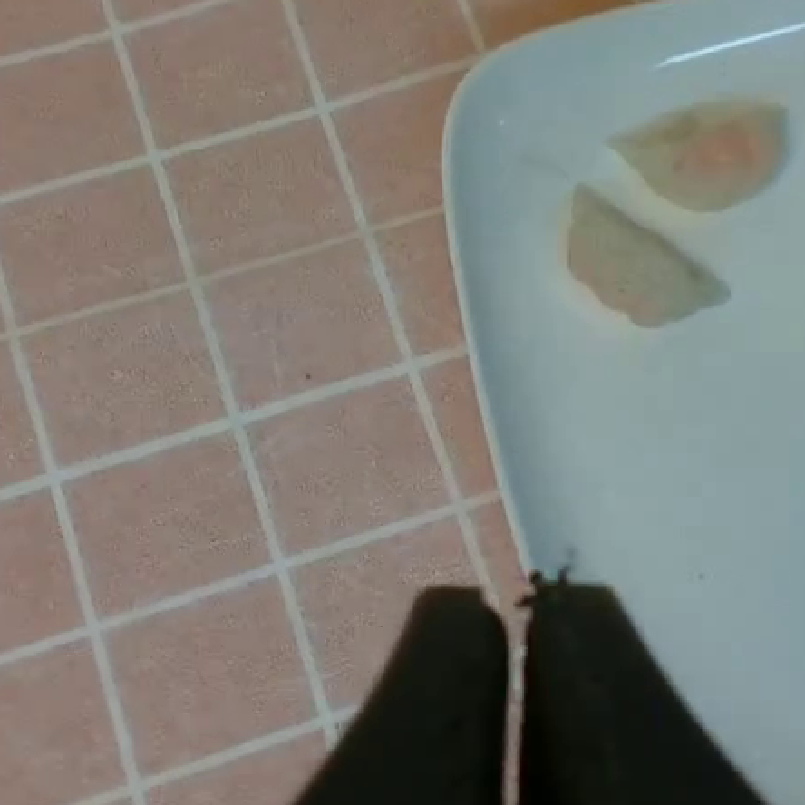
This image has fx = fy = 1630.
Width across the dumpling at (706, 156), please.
roughly 3.0 cm

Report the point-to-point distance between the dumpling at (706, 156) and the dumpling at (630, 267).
roughly 4.0 cm

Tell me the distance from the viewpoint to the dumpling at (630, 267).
roughly 43.0 cm

